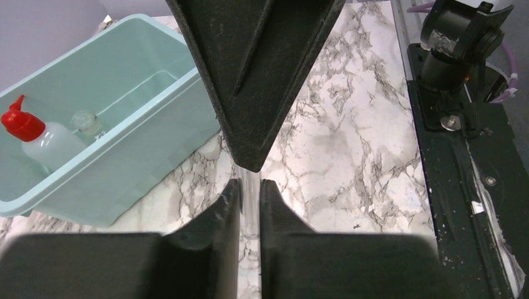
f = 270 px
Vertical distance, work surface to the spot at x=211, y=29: 29.9 cm
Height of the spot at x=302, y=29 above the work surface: 29.4 cm
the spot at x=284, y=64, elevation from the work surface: 28.5 cm
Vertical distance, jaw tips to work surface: 22.4 cm
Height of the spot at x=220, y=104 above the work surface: 27.6 cm
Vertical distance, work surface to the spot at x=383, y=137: 0.0 cm
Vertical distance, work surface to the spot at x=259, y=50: 29.1 cm
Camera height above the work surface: 35.8 cm
